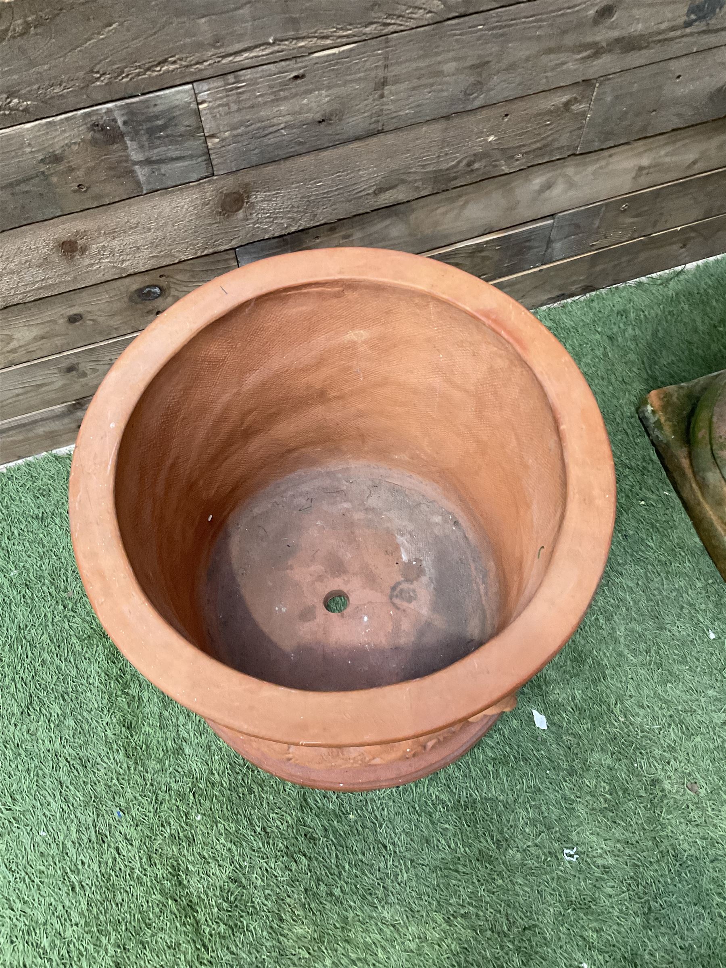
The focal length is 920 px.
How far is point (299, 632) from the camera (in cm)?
108.9
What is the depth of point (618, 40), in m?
1.089
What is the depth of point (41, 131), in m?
0.956
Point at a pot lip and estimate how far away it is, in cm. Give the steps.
Pixel: (378, 701)
Edge pixels: (73, 542), (615, 499)
Apparent span = sqrt((615 - 73)^2 + (542 - 499)^2) = 544 px
Actual span: about 48.7 cm
Distance = focal length * actual span / apparent span = 920 * 48.7 / 544 = 82.4 cm
